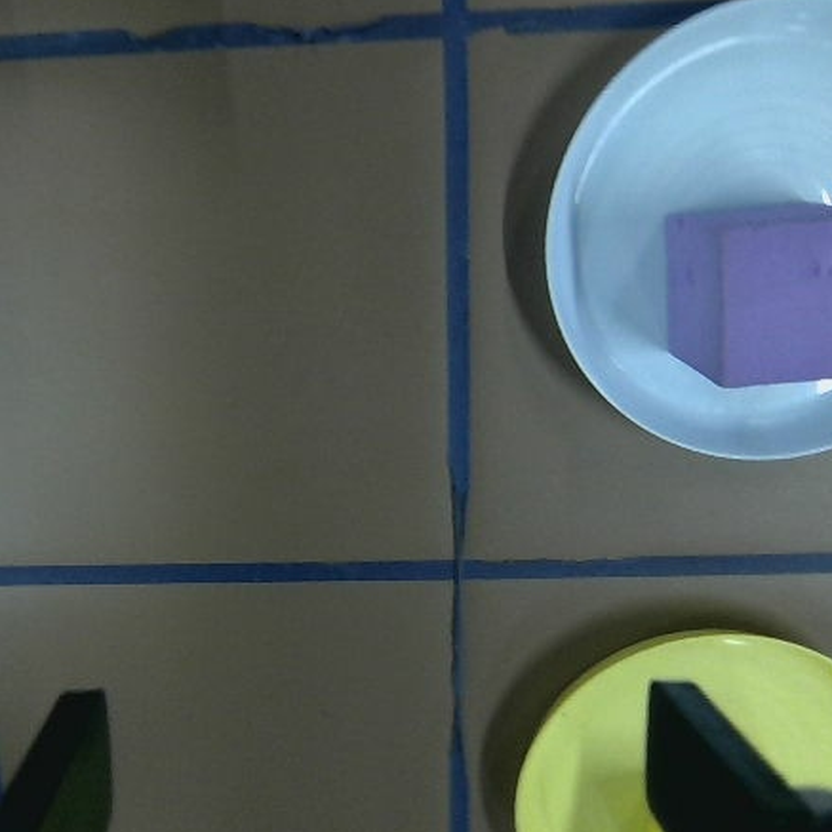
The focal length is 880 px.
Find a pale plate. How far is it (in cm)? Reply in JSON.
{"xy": [773, 99], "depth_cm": 35.8}
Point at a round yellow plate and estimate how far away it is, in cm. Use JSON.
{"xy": [812, 718], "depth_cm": 42.1}
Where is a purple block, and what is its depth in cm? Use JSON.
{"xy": [773, 286], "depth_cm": 31.4}
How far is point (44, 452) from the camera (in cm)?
41.8
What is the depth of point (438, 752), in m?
0.44
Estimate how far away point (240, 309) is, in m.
0.40
